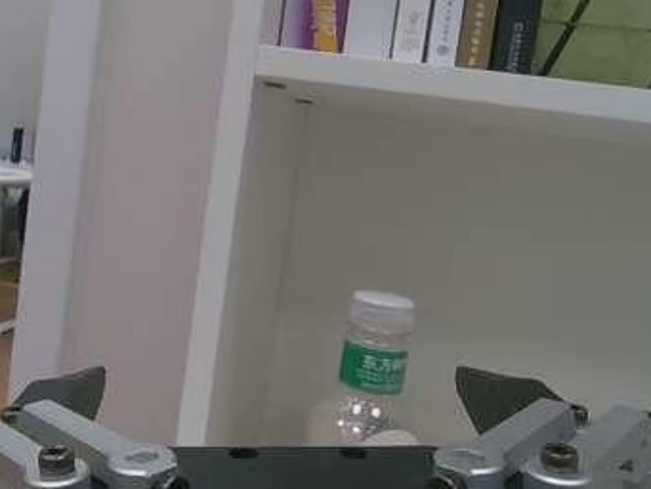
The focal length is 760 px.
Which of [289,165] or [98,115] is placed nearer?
[289,165]

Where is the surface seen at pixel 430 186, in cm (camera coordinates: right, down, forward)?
(9.0, -5.2, 66.9)

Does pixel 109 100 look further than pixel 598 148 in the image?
Yes

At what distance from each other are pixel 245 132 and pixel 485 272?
12.17 inches

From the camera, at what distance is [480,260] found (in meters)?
0.67

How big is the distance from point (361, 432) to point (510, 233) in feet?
0.90

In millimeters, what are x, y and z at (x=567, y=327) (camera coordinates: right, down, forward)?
(205, 70, 671)

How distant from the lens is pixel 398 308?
468 millimetres

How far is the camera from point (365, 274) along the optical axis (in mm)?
684

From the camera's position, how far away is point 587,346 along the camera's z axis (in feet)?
2.20

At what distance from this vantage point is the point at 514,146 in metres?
0.66

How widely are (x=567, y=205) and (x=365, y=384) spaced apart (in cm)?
28.7

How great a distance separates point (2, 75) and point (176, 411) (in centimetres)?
519.1

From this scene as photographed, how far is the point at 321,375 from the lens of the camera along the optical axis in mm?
699

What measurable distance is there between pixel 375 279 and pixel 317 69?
283 mm

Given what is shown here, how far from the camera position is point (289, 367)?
0.70 m

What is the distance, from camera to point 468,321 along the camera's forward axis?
2.229 feet

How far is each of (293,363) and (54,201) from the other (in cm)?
28.0

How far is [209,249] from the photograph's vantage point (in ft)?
1.48

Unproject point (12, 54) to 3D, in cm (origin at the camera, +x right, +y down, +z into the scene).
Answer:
(-232.5, -141.3, 528.7)

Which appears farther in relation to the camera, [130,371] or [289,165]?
[130,371]

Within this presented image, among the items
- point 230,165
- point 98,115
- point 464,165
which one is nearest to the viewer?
point 230,165

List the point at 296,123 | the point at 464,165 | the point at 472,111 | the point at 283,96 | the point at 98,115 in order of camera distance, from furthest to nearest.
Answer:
the point at 98,115
the point at 464,165
the point at 296,123
the point at 283,96
the point at 472,111
